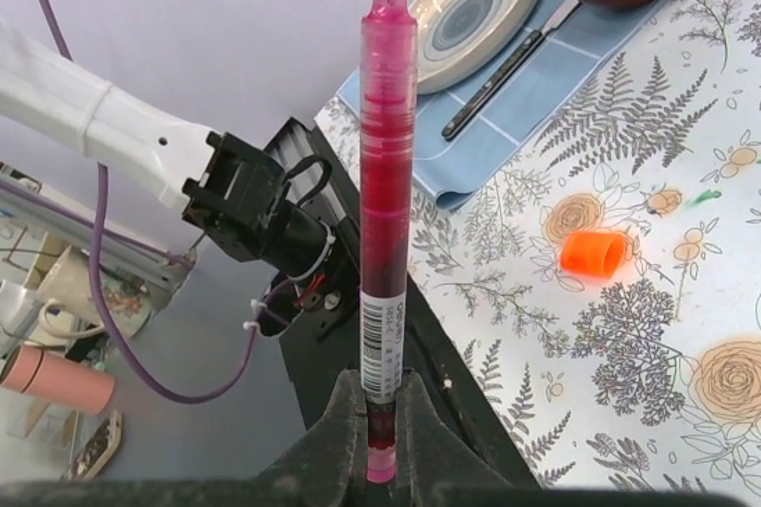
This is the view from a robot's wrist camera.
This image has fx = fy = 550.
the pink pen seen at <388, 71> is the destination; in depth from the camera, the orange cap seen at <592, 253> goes closer
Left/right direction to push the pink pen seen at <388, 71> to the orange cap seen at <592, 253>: right.
